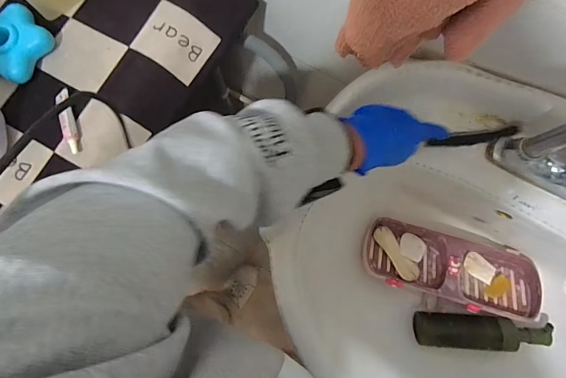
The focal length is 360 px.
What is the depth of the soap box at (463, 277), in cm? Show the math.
Opposite edges: (362, 247), (542, 292)
Physical size ≈ 28.7 cm
Size in pixels = √((542 − 362)² + (292 − 247)²) = 186 px
Distance from the camera = focal length × physical size / size in pixels = 360 × 28.7 / 186 = 55.5 cm
